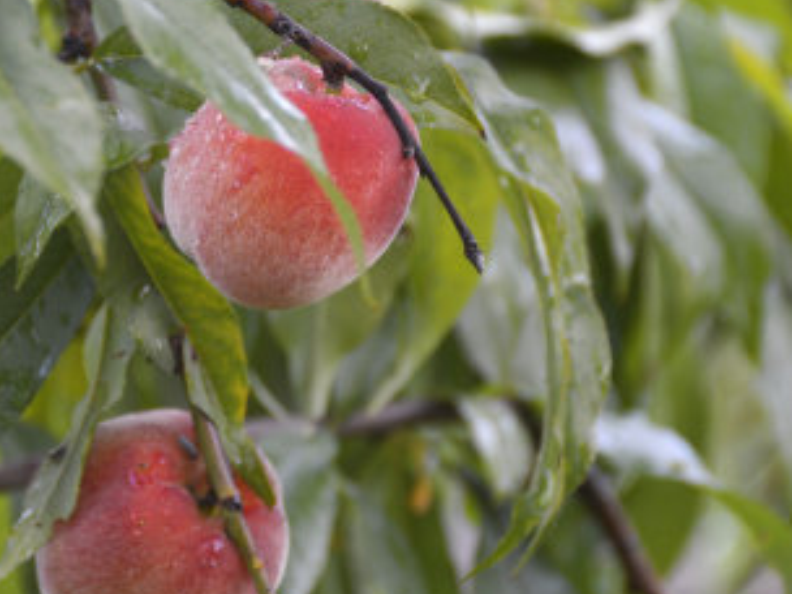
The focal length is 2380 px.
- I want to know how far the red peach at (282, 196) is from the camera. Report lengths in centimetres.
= 56.9
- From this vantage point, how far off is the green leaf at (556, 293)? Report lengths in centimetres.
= 61.2
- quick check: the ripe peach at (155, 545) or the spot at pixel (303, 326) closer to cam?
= ripe peach at (155, 545)
